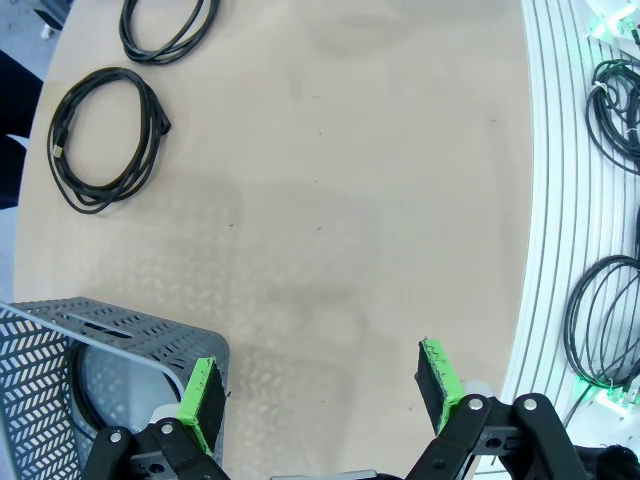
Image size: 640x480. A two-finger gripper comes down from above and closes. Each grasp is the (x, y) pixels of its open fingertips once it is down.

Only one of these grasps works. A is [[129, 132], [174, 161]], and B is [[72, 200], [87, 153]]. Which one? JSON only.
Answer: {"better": "A", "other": "slips"}

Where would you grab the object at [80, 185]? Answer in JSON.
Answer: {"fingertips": [[70, 217], [87, 171]]}

